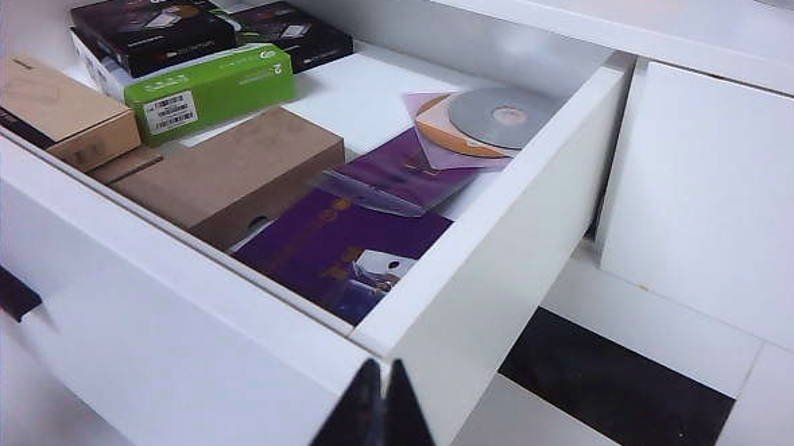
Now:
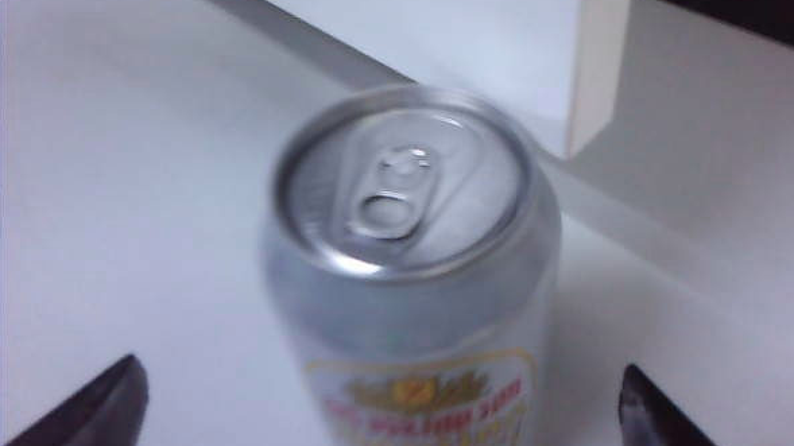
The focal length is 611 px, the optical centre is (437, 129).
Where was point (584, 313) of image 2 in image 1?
out of view
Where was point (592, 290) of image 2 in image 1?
out of view
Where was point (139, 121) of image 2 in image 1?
out of view
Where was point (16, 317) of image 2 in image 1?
out of view
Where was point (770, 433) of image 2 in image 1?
out of view
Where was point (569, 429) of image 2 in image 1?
out of view
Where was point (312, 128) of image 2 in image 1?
out of view
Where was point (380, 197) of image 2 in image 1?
out of view
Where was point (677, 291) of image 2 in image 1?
out of view
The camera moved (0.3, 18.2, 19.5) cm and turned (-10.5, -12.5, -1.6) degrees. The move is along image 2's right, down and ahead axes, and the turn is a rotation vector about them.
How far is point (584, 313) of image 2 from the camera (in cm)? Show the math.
Same point in image 1: out of view, so can't triangulate
Depth by eye: about 22.8 cm
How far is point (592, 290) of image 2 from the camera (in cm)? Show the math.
Same point in image 1: out of view, so can't triangulate
Depth by eye: about 23.5 cm
